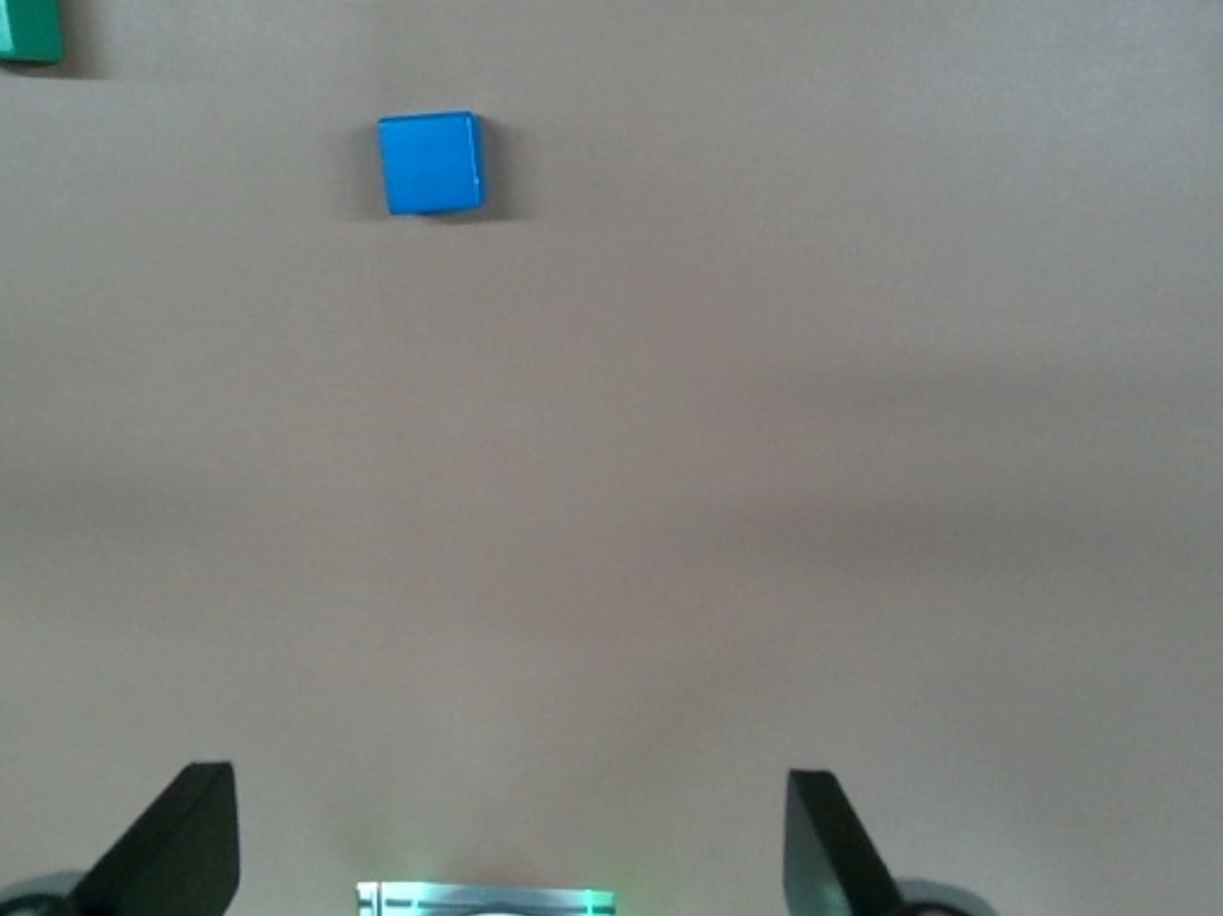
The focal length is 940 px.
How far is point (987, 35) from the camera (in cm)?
52.4
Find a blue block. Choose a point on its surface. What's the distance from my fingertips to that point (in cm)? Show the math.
Where the fingertips would meet: pixel (522, 791), depth ≈ 16.4 cm
Blue block: pixel (429, 151), depth ≈ 49.2 cm
Ahead = object depth - fingertip depth = 49.2 - 16.4 = 32.8 cm
Right of the fingertips ≈ -7.1 cm
Down from the fingertips ≈ -21.8 cm
Distance = √(ahead² + right² + down²) = √(32.8² + (-7.1)² + (-21.8)²) = 40.0 cm
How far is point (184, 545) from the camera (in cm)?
61.6
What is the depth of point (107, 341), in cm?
57.1
